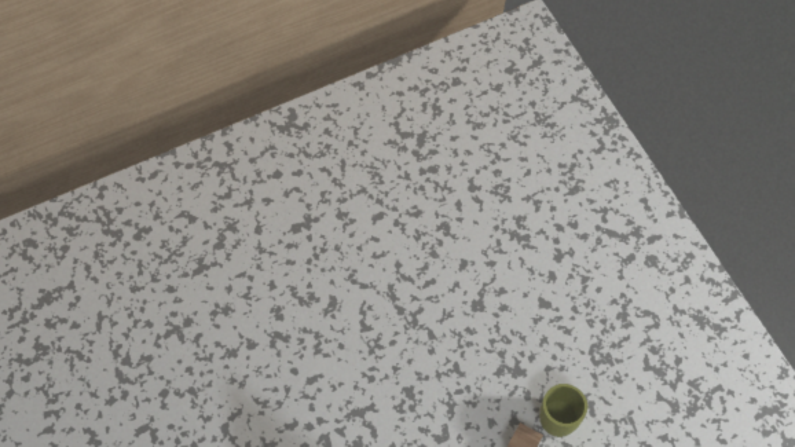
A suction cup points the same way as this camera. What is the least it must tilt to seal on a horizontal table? approximately 26 degrees
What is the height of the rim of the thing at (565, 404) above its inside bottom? approximately 37 mm
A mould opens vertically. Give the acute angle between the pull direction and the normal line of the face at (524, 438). approximately 0 degrees
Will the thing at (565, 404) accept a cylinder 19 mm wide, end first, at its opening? yes
